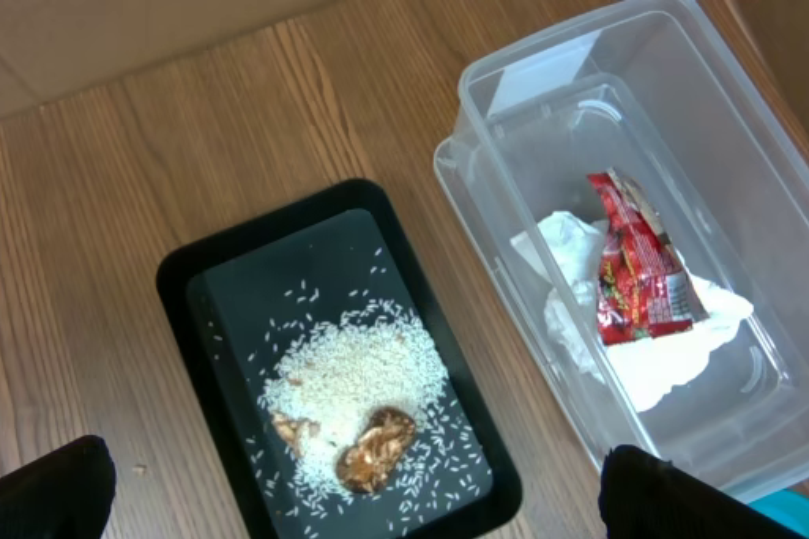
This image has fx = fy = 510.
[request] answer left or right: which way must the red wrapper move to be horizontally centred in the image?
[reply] left
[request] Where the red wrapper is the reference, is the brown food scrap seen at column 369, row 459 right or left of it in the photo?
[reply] left
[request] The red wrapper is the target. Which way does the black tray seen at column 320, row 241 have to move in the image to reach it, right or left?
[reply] right
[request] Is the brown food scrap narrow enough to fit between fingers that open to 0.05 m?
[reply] yes
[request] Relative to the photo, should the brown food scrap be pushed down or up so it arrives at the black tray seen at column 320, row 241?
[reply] up
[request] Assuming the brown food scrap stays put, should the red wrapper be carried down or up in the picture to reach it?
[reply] down
